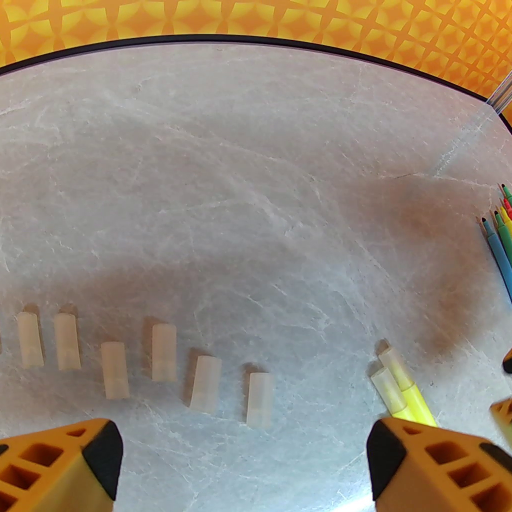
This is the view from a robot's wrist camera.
If a vertical line swept across the image from left to right, which would it hit last: the yellow highlighter located at (390, 358) or the blue pen located at (492, 239)? the blue pen
Which has fewer pixel columns between it and the image's right edge: the yellow highlighter located at (390, 358) or the blue pen located at (492, 239)? the blue pen
